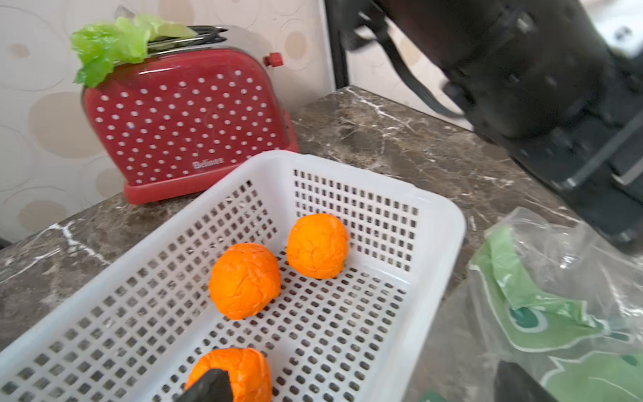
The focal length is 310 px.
Measured in 3D, the distance from the spot at (105,45) to the red polka-dot toaster seen at (188,118) is 0.118 m.
Measured in 3D, the distance from the white perforated basket seen at (443,235) to the spot at (88,265) is 0.469 m.
Measured in 3D, the distance from the spot at (262,372) to the spot at (550,98) is 0.268 m.
Measured in 3D, the distance from the spot at (273,38) to the spot at (316,129) is 0.226 m.
Along the camera's viewing axis, the red polka-dot toaster seen at (188,118) is 0.468 m out.
The nearer to the camera, of the spot at (262,372) and the spot at (450,13), is the spot at (450,13).
From where the picture was taken, the white perforated basket seen at (443,235) is about 0.285 m away.
